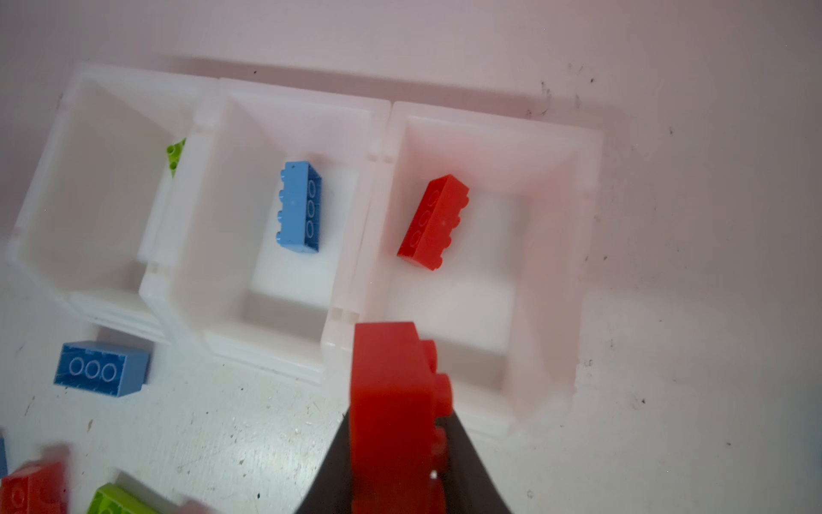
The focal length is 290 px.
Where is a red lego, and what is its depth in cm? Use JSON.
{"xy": [433, 223], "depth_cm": 20.3}
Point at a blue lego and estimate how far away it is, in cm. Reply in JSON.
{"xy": [300, 207], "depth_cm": 22.1}
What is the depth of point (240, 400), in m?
0.241
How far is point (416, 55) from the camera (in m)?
0.268
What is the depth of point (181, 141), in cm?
28.5
